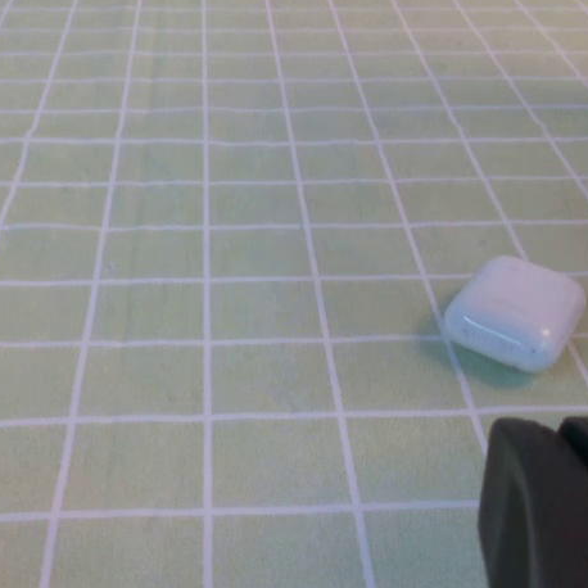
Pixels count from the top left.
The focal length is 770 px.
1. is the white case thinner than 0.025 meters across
Nope.
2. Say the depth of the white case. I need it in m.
Estimated at 0.293 meters.
